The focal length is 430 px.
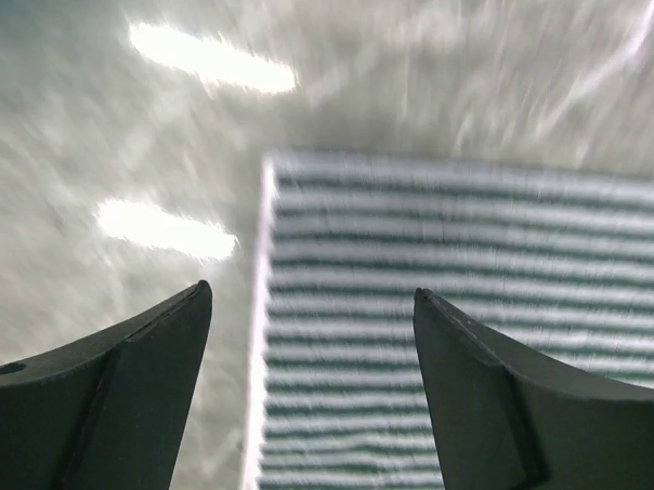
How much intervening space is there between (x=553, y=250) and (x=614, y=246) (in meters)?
0.040

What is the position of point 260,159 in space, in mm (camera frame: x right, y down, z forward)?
(-35, -45, 224)

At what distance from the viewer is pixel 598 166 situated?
0.795ft

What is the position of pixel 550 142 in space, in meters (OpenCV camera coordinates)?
(0.125, -0.058, 0.235)

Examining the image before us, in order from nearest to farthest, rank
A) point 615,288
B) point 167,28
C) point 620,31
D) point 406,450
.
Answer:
1. point 167,28
2. point 620,31
3. point 615,288
4. point 406,450

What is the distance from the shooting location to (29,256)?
227 millimetres

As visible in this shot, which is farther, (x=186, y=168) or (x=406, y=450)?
(x=406, y=450)

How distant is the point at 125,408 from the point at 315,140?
165 mm

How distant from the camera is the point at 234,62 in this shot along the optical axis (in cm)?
20.9

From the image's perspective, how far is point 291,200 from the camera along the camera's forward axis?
0.759ft

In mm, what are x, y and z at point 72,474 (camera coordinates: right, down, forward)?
(-44, 40, 73)

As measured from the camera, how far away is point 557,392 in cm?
6.1

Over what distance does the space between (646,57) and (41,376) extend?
29.8 cm

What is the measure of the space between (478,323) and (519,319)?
0.174 metres

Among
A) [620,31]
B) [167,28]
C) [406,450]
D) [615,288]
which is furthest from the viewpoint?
[406,450]

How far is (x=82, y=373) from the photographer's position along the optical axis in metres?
0.075

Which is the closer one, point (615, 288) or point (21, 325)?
point (21, 325)

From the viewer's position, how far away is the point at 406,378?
10.58 inches

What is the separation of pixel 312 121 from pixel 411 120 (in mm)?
53

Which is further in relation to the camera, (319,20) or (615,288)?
(615,288)

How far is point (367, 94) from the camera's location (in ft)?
0.718

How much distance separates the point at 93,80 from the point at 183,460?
234 millimetres

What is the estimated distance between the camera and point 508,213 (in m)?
0.242
